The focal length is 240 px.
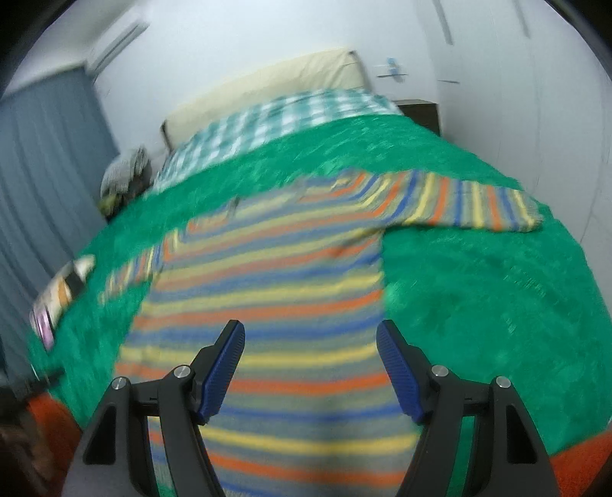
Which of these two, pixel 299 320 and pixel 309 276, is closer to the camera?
pixel 299 320

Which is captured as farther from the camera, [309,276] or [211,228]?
[211,228]

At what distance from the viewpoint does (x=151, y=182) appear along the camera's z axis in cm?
198.0

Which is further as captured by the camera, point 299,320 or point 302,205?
point 302,205

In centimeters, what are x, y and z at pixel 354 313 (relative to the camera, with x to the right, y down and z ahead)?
(4.4, 4.9, 21.8)

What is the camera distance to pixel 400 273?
9.27 inches

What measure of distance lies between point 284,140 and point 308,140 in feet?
0.643

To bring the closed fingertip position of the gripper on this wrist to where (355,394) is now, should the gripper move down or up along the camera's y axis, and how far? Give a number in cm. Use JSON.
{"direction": "down", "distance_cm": 6.8}

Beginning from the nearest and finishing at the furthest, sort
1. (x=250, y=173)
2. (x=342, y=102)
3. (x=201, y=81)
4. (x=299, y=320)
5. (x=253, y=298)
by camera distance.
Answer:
(x=299, y=320) → (x=253, y=298) → (x=250, y=173) → (x=342, y=102) → (x=201, y=81)

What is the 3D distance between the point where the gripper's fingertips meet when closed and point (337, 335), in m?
0.087

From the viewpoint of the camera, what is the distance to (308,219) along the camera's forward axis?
1.194 ft

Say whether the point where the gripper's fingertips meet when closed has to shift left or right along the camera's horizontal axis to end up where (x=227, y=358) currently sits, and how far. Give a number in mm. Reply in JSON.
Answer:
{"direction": "left", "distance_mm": 35}

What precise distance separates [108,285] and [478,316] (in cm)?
73.0

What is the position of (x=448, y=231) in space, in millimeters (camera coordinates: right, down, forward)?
(174, -39, 254)

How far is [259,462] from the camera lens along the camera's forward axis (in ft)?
0.440

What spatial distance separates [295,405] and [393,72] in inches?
83.43

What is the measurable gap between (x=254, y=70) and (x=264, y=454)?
2.121m

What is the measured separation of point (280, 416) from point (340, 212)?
286mm

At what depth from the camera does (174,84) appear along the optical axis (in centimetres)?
140.0

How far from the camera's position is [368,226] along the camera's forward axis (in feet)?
0.983

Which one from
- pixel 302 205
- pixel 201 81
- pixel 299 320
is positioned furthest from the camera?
pixel 201 81

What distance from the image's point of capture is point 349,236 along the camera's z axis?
0.967 ft

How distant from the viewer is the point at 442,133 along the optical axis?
1623 mm

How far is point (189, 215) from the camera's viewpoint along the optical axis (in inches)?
22.14

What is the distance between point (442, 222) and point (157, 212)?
2.963 ft

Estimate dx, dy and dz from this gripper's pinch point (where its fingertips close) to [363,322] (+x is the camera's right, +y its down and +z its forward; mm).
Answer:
(49, 19, 79)

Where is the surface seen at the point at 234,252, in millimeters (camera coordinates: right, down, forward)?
(-116, -16, 358)
